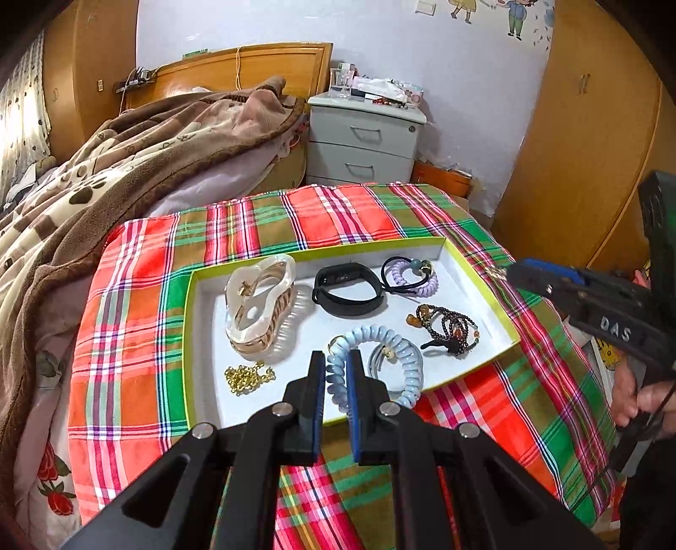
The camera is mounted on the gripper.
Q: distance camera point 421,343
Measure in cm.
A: approximately 22 cm
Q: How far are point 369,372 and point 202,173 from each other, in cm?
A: approximately 51 cm
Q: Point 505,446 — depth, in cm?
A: approximately 16 cm
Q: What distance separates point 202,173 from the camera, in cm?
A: approximately 46 cm
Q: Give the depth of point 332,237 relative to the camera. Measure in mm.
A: approximately 303 mm
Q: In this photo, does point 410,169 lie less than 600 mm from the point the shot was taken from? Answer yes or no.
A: no
